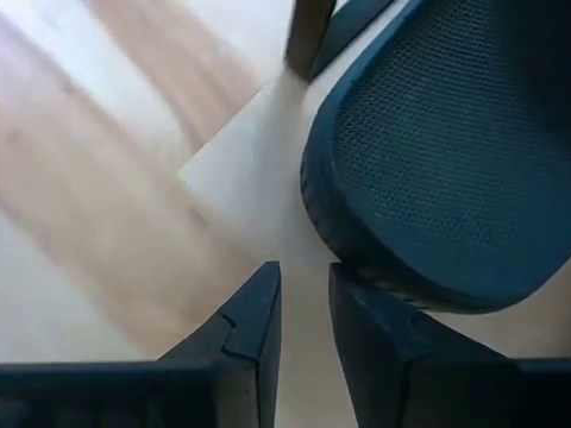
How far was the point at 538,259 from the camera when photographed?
10.4cm

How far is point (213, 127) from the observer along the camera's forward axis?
130 millimetres

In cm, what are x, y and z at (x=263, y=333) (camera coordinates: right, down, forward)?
(-0.4, 2.0, 6.5)

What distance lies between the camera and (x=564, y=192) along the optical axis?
0.108 metres

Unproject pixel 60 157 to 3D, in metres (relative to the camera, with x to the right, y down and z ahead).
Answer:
(-0.074, -0.018, 0.124)

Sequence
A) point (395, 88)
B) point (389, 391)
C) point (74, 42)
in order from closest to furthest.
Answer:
point (389, 391)
point (395, 88)
point (74, 42)

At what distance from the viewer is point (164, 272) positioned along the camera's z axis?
0.119 metres

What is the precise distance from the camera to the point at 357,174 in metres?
0.105

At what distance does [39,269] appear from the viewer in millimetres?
117

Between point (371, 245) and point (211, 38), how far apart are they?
0.092 meters

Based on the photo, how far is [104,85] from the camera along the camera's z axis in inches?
5.11

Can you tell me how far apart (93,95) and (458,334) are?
0.129 m

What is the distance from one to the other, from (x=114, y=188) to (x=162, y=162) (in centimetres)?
1.7

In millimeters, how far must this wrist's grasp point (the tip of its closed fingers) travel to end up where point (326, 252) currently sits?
17

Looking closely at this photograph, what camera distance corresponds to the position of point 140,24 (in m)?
0.135

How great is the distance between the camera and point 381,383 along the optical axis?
73 millimetres

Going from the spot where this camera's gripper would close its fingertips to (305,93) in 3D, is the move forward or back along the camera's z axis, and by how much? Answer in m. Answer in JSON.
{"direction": "forward", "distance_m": 0.025}

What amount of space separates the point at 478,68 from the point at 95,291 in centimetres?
13.0

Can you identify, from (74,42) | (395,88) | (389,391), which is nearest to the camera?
(389,391)

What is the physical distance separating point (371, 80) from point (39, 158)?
0.350 ft

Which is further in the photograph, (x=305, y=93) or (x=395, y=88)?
(x=305, y=93)

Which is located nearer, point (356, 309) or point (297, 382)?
point (356, 309)

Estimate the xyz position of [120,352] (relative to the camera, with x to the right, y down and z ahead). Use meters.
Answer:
(-0.049, 0.042, 0.114)

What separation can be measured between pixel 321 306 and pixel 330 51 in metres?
0.085

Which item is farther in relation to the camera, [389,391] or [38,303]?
[38,303]

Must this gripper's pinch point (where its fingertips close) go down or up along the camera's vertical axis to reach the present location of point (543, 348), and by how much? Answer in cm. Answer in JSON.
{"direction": "down", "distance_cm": 2.4}

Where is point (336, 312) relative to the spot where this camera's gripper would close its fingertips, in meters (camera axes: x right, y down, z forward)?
(0.005, 0.007, -0.008)
